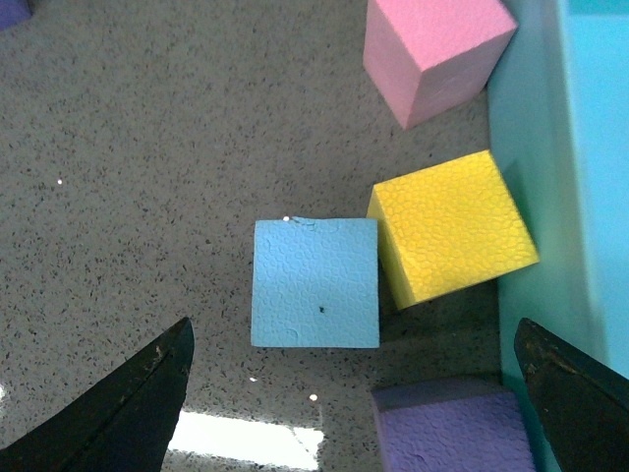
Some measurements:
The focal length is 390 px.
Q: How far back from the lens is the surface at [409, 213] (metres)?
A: 0.179 m
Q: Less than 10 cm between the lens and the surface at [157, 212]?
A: No
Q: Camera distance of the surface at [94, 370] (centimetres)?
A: 23.1 cm
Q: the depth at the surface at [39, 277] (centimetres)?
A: 24.6 cm
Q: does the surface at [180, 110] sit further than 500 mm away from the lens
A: No
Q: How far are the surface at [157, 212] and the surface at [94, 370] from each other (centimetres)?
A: 10.2 cm
